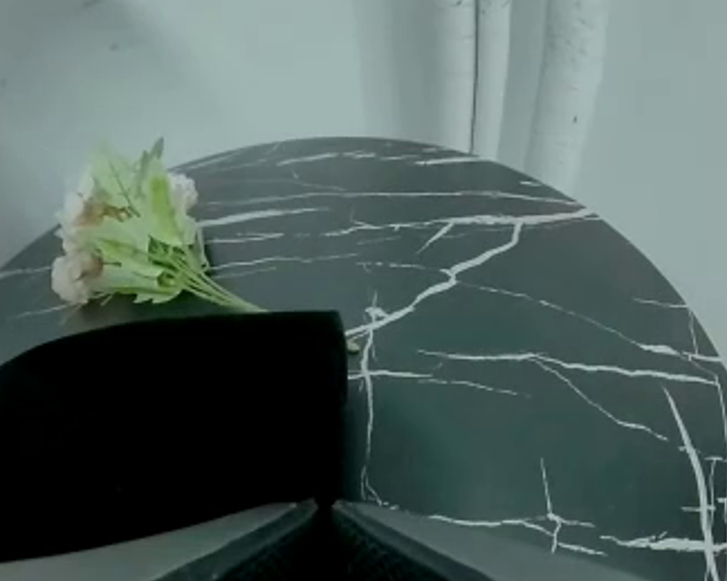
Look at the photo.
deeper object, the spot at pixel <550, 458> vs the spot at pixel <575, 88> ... spot at pixel <575, 88>
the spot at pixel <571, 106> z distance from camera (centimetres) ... 42.9
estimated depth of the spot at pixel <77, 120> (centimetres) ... 39.2
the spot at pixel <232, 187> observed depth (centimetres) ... 38.6
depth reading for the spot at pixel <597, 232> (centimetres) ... 26.0
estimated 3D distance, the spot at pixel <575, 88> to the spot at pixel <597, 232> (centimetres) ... 29.5
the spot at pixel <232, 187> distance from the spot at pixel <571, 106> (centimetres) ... 47.1
